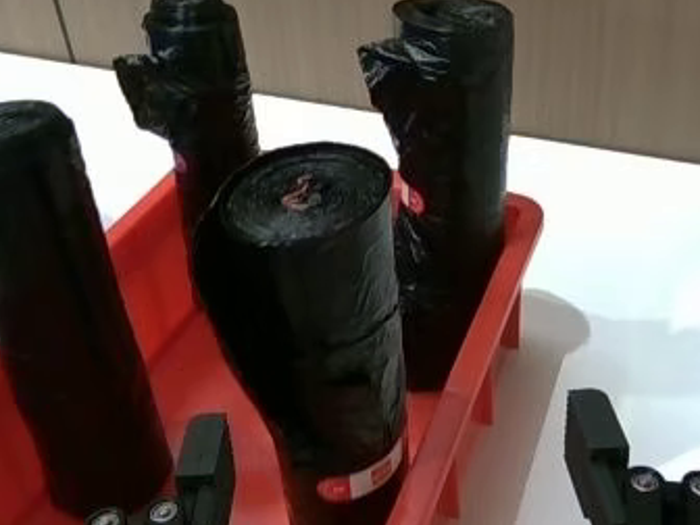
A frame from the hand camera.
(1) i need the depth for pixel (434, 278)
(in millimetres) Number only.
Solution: 337
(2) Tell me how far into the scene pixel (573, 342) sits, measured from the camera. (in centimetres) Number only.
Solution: 38.8
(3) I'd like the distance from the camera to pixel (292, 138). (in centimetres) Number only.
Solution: 55.7
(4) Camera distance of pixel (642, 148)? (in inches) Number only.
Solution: 19.9
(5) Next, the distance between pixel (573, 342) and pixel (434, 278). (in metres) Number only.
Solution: 0.093
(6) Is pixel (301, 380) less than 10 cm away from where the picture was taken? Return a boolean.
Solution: false
